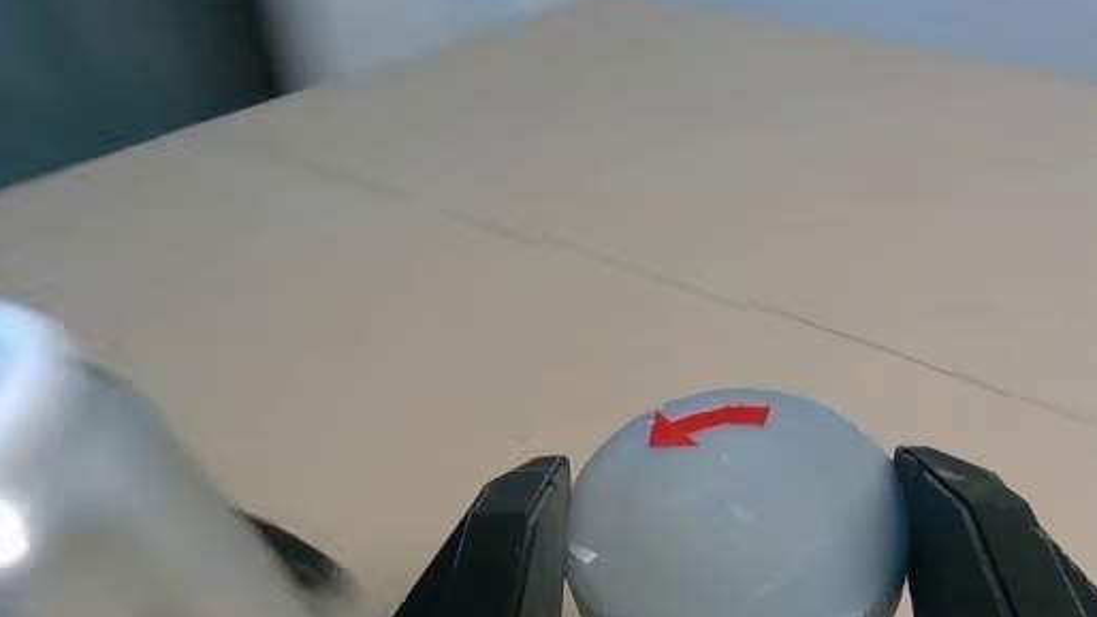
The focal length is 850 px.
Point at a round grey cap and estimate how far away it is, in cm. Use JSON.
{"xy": [737, 560], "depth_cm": 11.1}
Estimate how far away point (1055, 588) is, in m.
0.090
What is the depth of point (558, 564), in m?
0.115
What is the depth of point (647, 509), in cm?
11.9
